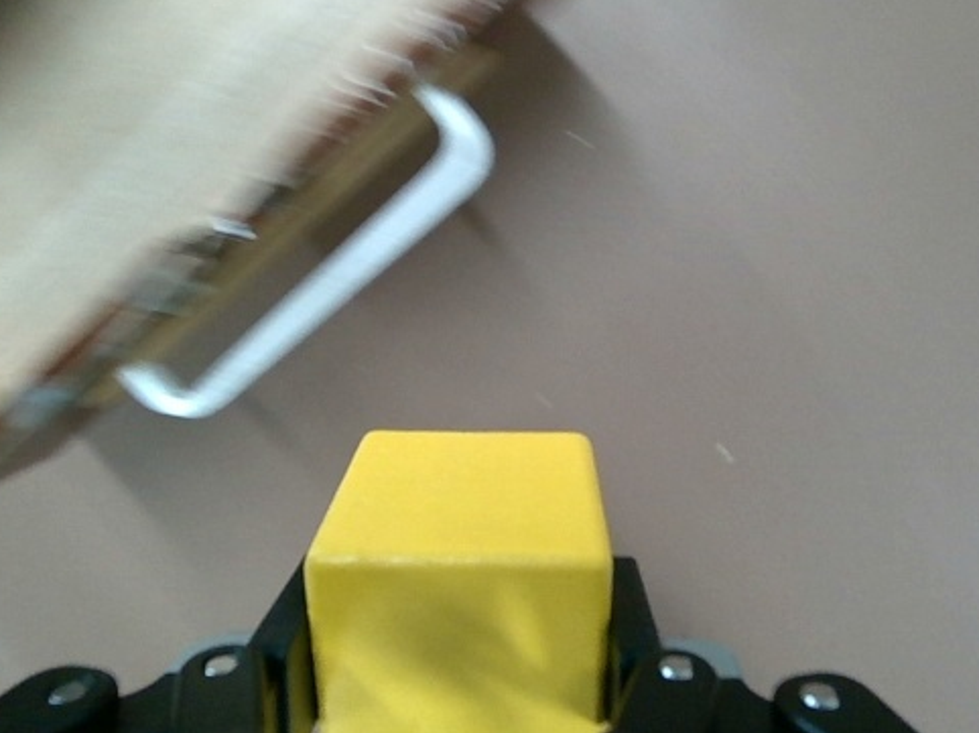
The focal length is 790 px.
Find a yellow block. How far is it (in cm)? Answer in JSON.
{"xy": [462, 553], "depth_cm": 13.1}
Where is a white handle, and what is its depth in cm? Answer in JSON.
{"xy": [462, 163], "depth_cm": 29.4}
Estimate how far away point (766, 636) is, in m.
0.445
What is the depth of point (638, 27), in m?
0.424
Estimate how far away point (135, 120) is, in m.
0.319
